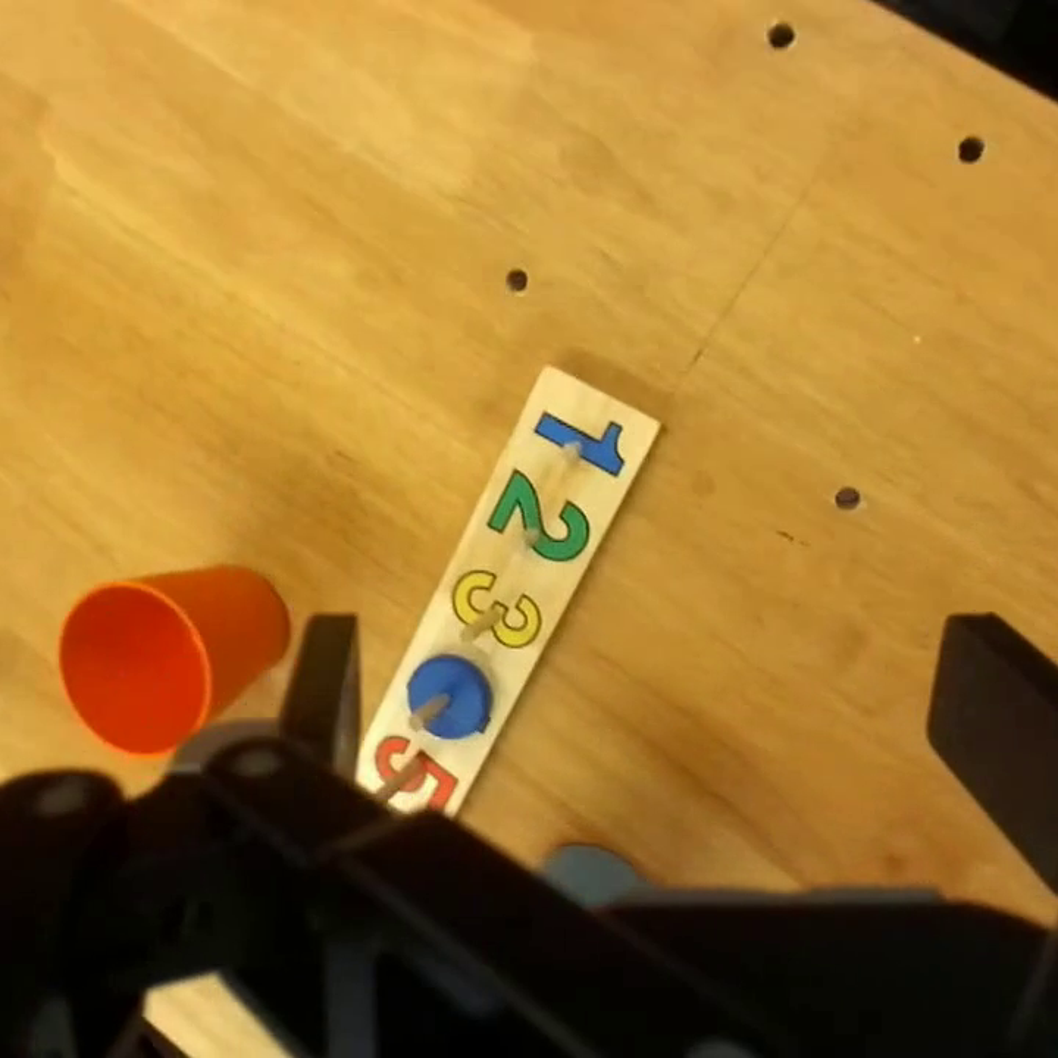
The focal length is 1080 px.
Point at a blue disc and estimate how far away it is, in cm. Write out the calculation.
Location: (448, 678)
Edges: (407, 696), (491, 696)
Apparent span = 491 − 407 = 84 px
True span ≈ 3.9 cm
Depth = focal length × true span / apparent span = 1080 × 3.9 / 84 = 50.1 cm
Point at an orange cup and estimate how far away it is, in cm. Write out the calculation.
Location: (147, 644)
Edges: (78, 713), (253, 571)
Apparent span = √((253 − 78)² + (713 − 571)²) = 225 px
True span ≈ 9.8 cm
Depth = focal length × true span / apparent span = 1080 × 9.8 / 225 = 47.0 cm
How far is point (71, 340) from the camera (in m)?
0.53
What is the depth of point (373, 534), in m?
0.49
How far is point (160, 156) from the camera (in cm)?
49.5
